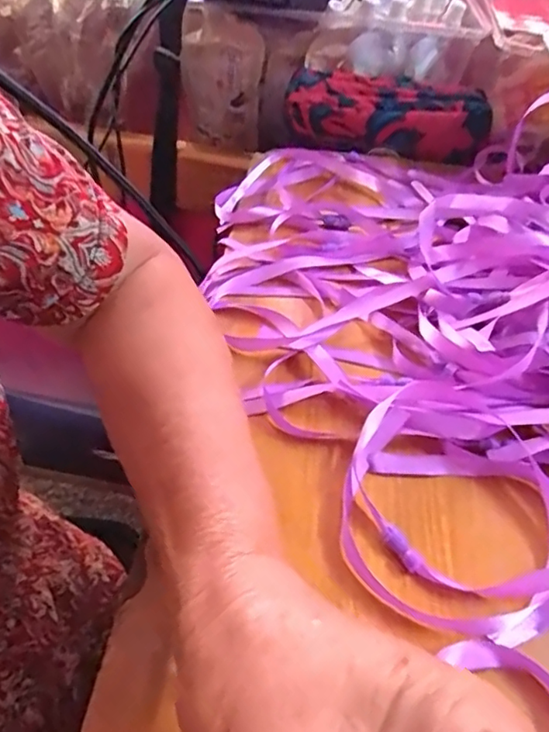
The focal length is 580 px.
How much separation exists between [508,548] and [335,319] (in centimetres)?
16.4

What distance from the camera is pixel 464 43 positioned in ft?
1.743

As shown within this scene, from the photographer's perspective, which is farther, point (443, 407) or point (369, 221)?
point (369, 221)

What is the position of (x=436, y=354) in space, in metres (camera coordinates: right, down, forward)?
(0.093, -0.006, 0.330)

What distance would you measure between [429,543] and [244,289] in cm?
20.3

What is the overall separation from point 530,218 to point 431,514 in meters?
0.226

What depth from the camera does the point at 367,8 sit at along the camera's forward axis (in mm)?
519

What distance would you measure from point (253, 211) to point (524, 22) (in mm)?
310

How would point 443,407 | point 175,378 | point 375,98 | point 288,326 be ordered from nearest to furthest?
point 175,378, point 443,407, point 288,326, point 375,98

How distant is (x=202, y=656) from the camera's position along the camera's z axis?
0.145m

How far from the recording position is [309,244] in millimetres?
419

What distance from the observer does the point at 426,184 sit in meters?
0.492

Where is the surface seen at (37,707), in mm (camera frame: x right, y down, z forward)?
(-126, 182, 308)

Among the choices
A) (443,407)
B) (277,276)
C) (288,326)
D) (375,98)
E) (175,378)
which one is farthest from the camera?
(375,98)

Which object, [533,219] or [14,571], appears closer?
[14,571]

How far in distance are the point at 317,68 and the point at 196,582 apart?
51.1 cm

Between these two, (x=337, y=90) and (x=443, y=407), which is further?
(x=337, y=90)

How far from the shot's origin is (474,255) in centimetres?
36.8

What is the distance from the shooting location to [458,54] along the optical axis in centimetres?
53.9

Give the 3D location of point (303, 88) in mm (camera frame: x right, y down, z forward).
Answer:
(25, -240, 500)

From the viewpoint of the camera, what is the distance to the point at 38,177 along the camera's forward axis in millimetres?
247

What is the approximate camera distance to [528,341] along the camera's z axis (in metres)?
0.322
